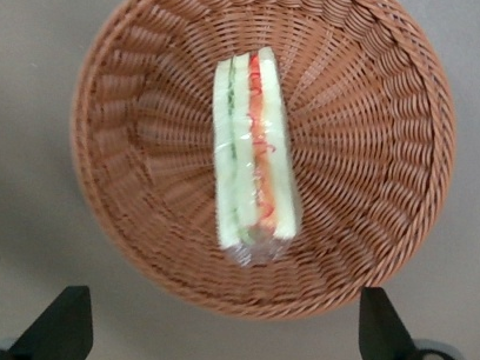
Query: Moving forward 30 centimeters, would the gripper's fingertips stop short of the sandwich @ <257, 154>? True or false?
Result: False.
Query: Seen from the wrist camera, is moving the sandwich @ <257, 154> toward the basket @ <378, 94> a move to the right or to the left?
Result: right
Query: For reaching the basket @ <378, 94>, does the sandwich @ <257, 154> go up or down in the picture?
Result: up
